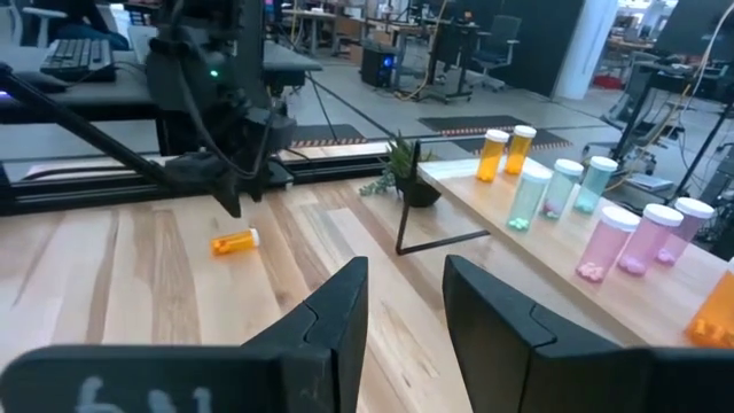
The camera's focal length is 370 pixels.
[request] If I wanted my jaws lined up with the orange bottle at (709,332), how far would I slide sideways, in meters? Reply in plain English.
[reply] Taken left-right from the claw, the orange bottle at (709,332) is located 0.225 m to the right.
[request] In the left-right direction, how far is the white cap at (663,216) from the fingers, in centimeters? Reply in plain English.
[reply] The lateral move that lines the hand up with the white cap at (663,216) is 22.9 cm to the right.
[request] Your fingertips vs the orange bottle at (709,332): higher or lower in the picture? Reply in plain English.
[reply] In the picture, the fingertips appear higher than the orange bottle at (709,332).
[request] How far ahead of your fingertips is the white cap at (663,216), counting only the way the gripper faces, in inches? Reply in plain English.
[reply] The approach depth from the fingertips to the white cap at (663,216) is about 7.2 in.
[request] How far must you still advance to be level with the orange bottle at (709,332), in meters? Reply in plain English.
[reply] The gripper's remaining advance to be level with the orange bottle at (709,332) is 0.114 m.
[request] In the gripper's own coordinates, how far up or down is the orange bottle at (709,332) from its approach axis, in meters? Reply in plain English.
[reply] For the arm to point straight at the orange bottle at (709,332), its up/down shift in the end effector's frame is 0.115 m down.
